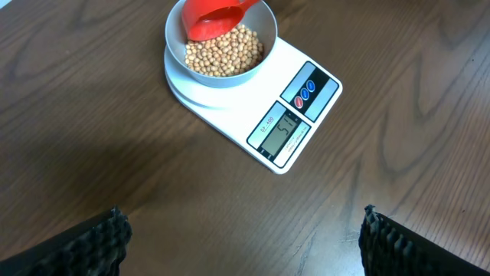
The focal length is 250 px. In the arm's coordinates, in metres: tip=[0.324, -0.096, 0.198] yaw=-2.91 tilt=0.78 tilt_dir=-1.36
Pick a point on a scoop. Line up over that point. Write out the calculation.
Scoop: at (211, 16)
Where the gripper would land: (240, 222)
Gap right in the picture: about -0.034 m
Gap up in the picture: about 0.200 m
Picture right, in the arm's axes = (cos(yaw), sin(yaw)) = (cos(-2.91), sin(-2.91)) = (-0.973, -0.230)
Picture up, in the arm's axes = (-sin(yaw), cos(yaw)) = (0.230, -0.973)
Move = gap right * picture right + gap up * picture up = -0.034 * (-0.973, -0.230) + 0.200 * (0.230, -0.973) = (0.079, -0.187) m
Target = tip + move = (0.324, -0.096) + (0.079, -0.187) = (0.403, -0.283) m
Length of the move = sqrt(0.079^2 + (-0.187)^2) = 0.203 m
Lined up before the move (within 0.02 m)? 0.203 >= 0.02, so no
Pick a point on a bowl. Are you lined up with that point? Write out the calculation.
Bowl: at (259, 19)
Where the gripper would land: (240, 222)
Gap right in the picture: about 0.017 m
Gap up in the picture: about 0.228 m
Picture right, in the arm's axes = (cos(yaw), sin(yaw)) = (cos(-2.91), sin(-2.91)) = (-0.973, -0.230)
Picture up, in the arm's axes = (-sin(yaw), cos(yaw)) = (0.230, -0.973)
Move = gap right * picture right + gap up * picture up = 0.017 * (-0.973, -0.230) + 0.228 * (0.230, -0.973) = (0.036, -0.226) m
Target = tip + move = (0.324, -0.096) + (0.036, -0.226) = (0.360, -0.322) m
Length of the move = sqrt(0.036^2 + (-0.226)^2) = 0.229 m
Lined up (within 0.02 m)? 0.229 >= 0.02, so no
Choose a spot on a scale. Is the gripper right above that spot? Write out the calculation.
Scale: at (268, 112)
Where the gripper would land: (240, 222)
Gap right in the picture: about 0.032 m
Gap up in the picture: about 0.130 m
Picture right, in the arm's axes = (cos(yaw), sin(yaw)) = (cos(-2.91), sin(-2.91)) = (-0.973, -0.230)
Picture up, in the arm's axes = (-sin(yaw), cos(yaw)) = (0.230, -0.973)
Move = gap right * picture right + gap up * picture up = 0.032 * (-0.973, -0.230) + 0.130 * (0.230, -0.973) = (-0.001, -0.134) m
Target = tip + move = (0.324, -0.096) + (-0.001, -0.134) = (0.323, -0.230) m
Length of the move = sqrt((-0.001)^2 + (-0.134)^2) = 0.134 m
Lined up (within 0.02 m)? 0.134 >= 0.02, so no
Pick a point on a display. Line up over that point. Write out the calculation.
Display: at (281, 133)
Where the gripper would land: (240, 222)
Gap right in the picture: about 0.049 m
Gap up in the picture: about 0.106 m
Picture right, in the arm's axes = (cos(yaw), sin(yaw)) = (cos(-2.91), sin(-2.91)) = (-0.973, -0.230)
Picture up, in the arm's axes = (-sin(yaw), cos(yaw)) = (0.230, -0.973)
Move = gap right * picture right + gap up * picture up = 0.049 * (-0.973, -0.230) + 0.106 * (0.230, -0.973) = (-0.023, -0.114) m
Target = tip + move = (0.324, -0.096) + (-0.023, -0.114) = (0.301, -0.210) m
Length of the move = sqrt((-0.023)^2 + (-0.114)^2) = 0.116 m
Lined up before the move (within 0.02 m)? 0.116 >= 0.02, so no
